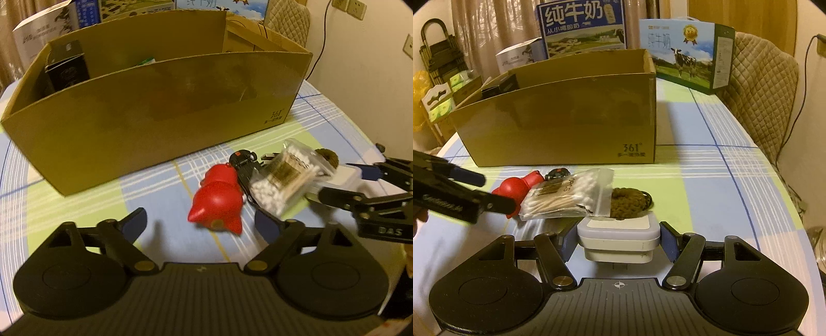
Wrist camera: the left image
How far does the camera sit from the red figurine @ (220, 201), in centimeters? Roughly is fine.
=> Approximately 16 cm.
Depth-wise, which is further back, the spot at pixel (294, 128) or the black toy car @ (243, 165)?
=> I'd go with the spot at pixel (294, 128).
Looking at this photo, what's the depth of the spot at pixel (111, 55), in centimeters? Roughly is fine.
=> Estimated at 27 cm.
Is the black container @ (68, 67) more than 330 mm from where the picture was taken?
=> no
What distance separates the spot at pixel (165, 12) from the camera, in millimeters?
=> Estimated at 249 mm.
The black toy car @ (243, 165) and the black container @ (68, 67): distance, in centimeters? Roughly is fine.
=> Close to 22 cm.
